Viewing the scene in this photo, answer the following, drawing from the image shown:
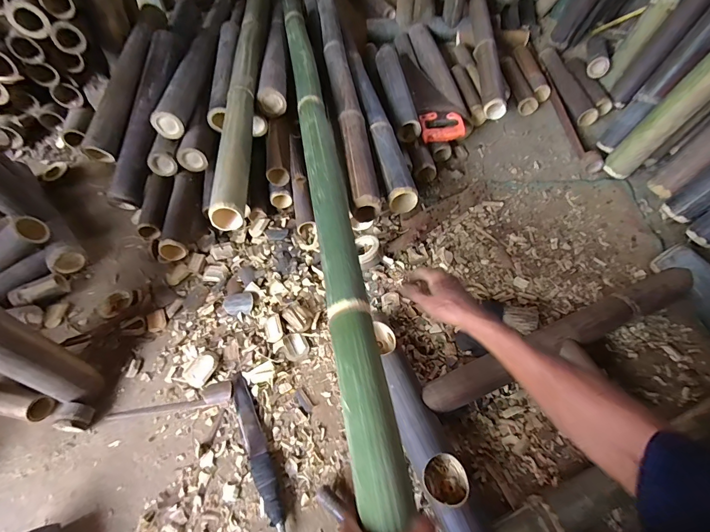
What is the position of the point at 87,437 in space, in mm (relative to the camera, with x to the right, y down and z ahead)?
(-486, 312, 646)

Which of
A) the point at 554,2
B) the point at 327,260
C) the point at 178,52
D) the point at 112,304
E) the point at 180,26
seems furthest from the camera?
the point at 554,2

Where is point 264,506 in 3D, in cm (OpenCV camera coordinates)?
(-14.6, 38.7, 57.1)

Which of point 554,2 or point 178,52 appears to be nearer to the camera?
point 178,52

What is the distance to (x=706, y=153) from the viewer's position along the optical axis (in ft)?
2.437

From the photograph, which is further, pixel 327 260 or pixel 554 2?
pixel 554 2

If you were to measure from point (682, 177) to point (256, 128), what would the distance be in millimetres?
1025

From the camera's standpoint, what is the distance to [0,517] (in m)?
0.583

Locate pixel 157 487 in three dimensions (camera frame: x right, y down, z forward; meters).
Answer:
(-0.330, 0.370, 0.592)

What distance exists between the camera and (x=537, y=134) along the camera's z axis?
3.359 ft

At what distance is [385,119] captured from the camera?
85.6 cm

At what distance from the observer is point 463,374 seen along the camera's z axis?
0.601 m

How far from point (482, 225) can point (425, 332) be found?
316mm

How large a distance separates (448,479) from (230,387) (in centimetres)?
41.2

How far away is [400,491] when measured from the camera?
38.1 cm

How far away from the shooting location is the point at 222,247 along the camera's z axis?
848 mm

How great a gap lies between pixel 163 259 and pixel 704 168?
1.204 meters

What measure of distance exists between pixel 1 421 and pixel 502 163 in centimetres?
125.1

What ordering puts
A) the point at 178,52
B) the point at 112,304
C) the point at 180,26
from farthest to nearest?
the point at 180,26
the point at 178,52
the point at 112,304

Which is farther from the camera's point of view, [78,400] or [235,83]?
[235,83]

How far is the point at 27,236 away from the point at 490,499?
104.5 centimetres

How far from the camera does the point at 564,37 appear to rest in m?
1.181

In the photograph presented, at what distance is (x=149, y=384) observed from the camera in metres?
0.697
